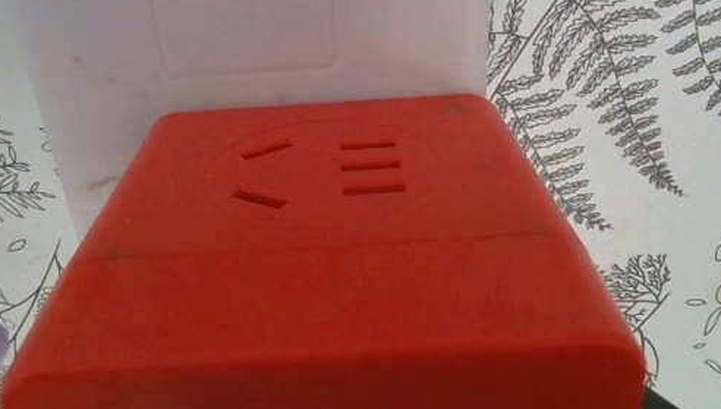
Estimate how far from the lens the spot at pixel [567, 47] is. I need it in cm.
13.2 cm
Where along the depth axis is the spot at pixel [176, 310], counting from the camera in cm?
6.4 cm
The spot at pixel [175, 197] nearer to the lens than the spot at pixel [708, 271]? Yes or no?
yes
